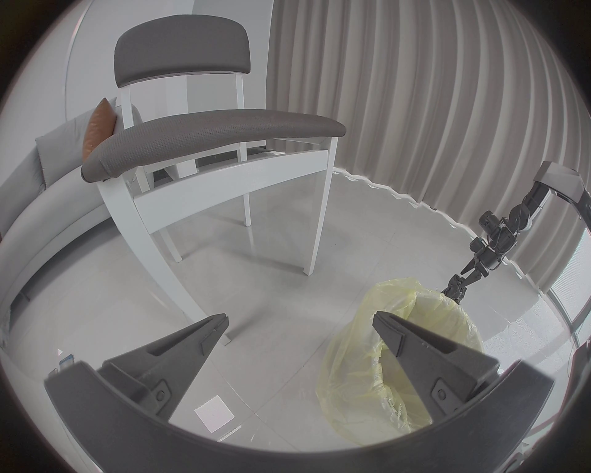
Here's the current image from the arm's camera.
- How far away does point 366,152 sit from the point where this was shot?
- Point 366,152 sits about 110.6 cm away.
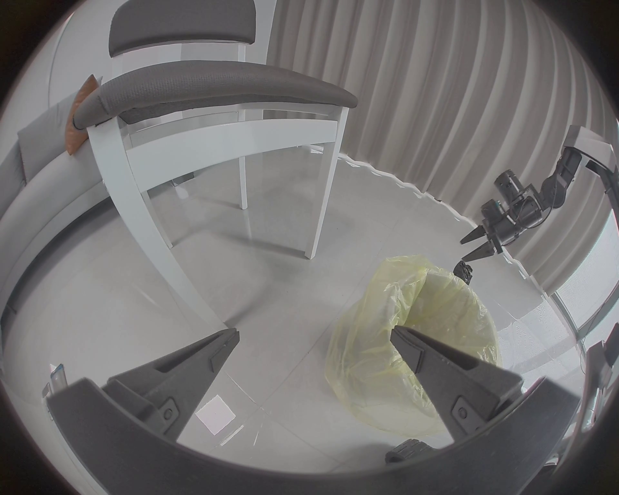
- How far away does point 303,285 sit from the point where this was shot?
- Point 303,285 sits about 45.0 cm away.
